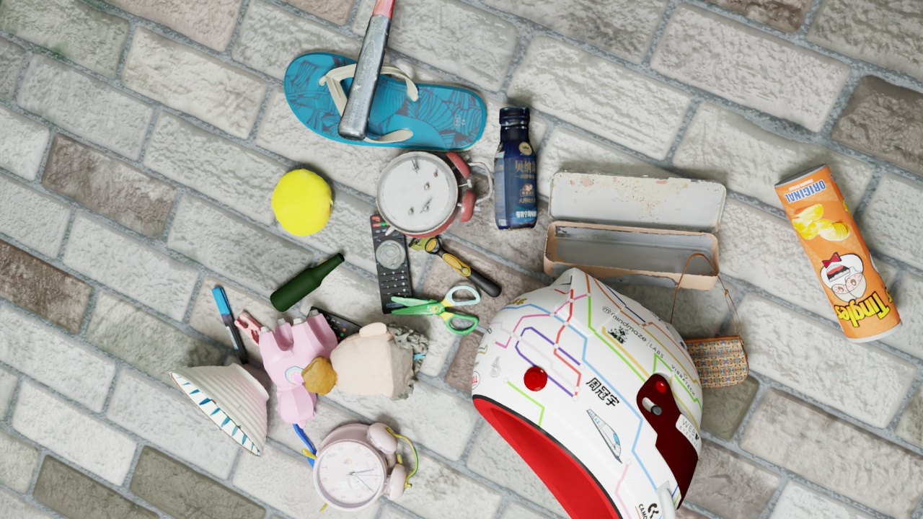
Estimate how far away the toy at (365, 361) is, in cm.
90.0
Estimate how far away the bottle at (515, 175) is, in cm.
86.6
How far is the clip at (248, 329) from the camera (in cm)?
98.0
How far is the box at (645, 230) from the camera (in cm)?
83.1
